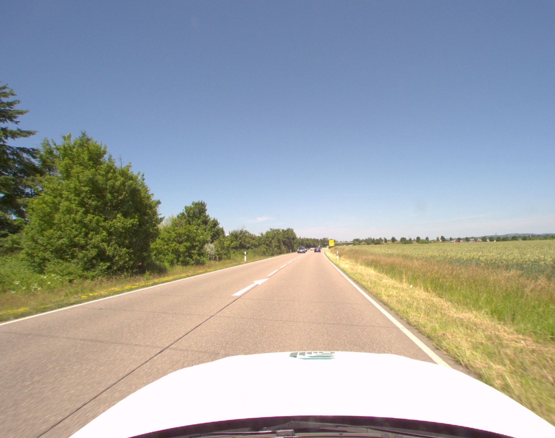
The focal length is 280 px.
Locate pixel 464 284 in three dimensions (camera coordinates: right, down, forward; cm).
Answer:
(594, 203, 809)

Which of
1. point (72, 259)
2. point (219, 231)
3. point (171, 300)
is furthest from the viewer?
point (219, 231)

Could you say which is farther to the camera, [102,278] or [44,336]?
[102,278]

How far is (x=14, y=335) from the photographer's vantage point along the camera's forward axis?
17.6 feet

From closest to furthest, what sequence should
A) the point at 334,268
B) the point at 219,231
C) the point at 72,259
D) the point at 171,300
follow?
the point at 171,300 → the point at 72,259 → the point at 334,268 → the point at 219,231

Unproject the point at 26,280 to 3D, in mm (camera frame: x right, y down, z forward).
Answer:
(-9309, 2354, 11454)

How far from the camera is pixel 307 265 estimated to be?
76.5 feet

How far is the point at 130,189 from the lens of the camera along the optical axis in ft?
53.0

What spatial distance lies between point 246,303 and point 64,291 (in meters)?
7.62

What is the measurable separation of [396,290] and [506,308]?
3428 millimetres

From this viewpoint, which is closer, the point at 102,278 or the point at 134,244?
the point at 102,278

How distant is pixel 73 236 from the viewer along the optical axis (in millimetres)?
14316

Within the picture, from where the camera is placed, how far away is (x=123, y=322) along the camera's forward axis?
19.5 feet

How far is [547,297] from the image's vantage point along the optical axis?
197 inches

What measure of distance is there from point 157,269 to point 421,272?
16095mm

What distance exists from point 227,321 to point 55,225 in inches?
505

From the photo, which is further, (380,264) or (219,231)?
(219,231)

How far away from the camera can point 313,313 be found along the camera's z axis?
6.13 m

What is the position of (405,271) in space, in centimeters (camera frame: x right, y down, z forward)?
(662, 264, 1353)

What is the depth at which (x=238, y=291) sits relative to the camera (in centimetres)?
961

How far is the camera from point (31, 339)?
510cm

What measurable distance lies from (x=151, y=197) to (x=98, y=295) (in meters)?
9.83

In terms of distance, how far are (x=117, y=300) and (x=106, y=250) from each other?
6629 mm
